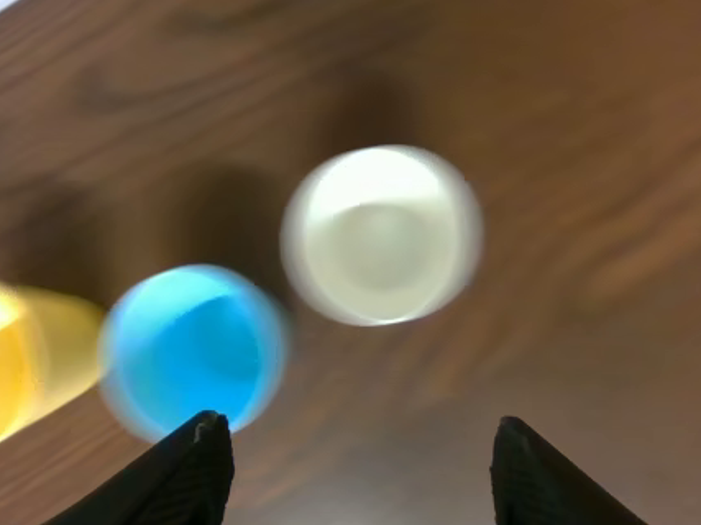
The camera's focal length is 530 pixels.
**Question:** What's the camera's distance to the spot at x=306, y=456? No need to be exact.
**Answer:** Looks like 0.31m.

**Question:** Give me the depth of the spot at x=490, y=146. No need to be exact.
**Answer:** Depth: 0.31m.

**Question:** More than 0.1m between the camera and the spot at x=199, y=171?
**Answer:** yes

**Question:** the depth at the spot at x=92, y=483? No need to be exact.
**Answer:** 0.32m.

